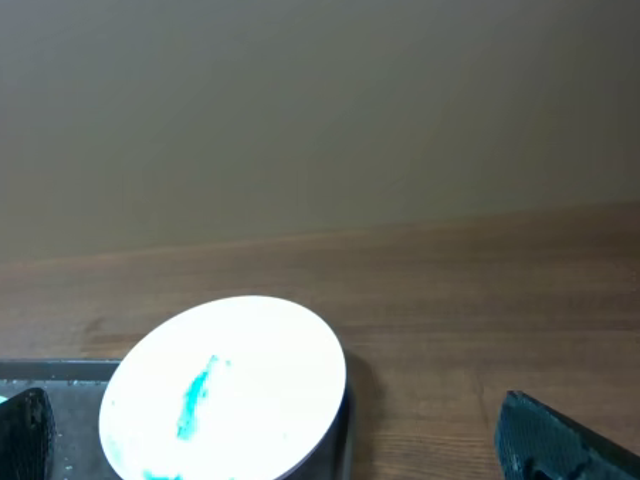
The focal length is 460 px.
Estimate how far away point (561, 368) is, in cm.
33.6
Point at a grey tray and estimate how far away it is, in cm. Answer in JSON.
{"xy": [73, 379], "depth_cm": 42.0}
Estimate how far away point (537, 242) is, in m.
0.507
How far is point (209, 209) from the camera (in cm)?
63.7
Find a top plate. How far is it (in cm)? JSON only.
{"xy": [224, 395], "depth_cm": 35.4}
